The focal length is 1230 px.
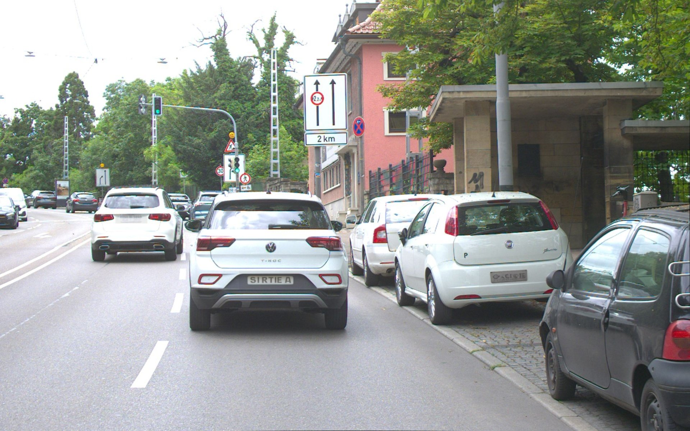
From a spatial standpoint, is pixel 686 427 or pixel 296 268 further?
pixel 296 268

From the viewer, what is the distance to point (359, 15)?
50.1m

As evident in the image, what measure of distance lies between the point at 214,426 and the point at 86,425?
34.0 inches

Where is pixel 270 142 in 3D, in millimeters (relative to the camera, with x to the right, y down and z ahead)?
(-4440, -4243, 76059)

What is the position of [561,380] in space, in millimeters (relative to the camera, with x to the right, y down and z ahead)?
(1634, 1262, 9214)

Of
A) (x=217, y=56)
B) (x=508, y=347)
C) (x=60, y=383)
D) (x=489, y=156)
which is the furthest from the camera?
(x=217, y=56)

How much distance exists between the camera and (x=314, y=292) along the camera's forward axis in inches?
497

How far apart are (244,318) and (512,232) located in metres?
3.14

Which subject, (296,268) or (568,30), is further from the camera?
(568,30)

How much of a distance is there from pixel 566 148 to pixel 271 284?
16716 millimetres

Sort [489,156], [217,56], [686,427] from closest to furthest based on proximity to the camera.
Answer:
[686,427] → [489,156] → [217,56]

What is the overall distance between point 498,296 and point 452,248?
0.73 m

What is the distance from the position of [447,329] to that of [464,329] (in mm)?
191

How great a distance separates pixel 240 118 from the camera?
2945 inches

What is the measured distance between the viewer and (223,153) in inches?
2966

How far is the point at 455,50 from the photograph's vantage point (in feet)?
98.0

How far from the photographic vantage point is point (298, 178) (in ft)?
201

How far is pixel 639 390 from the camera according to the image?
7331mm

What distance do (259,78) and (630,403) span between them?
7061 cm

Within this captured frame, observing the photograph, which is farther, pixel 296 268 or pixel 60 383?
pixel 296 268

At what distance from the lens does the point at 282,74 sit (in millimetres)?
77005

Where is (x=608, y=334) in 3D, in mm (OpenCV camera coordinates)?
(1664, 772, 7717)

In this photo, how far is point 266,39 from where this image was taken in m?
78.4
